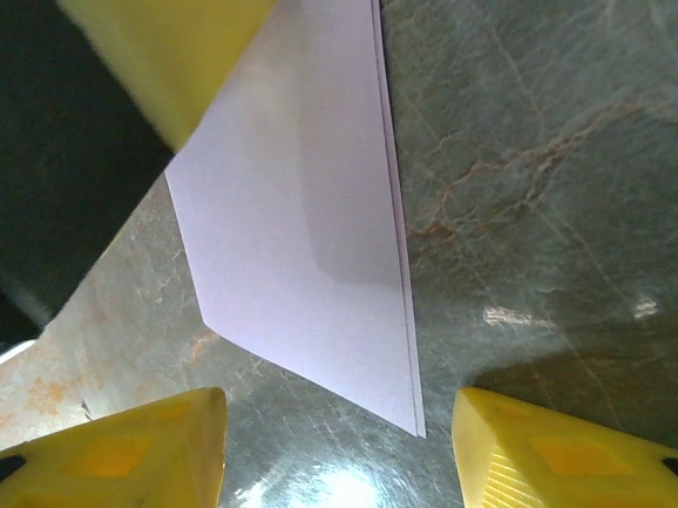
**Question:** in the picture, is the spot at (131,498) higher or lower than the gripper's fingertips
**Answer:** lower

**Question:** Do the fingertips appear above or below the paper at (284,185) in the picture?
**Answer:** below

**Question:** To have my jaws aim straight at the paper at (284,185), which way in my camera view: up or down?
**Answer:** up

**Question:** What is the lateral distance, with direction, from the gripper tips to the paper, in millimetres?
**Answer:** left 14 millimeters

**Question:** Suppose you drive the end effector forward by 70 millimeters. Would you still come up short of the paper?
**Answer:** nope

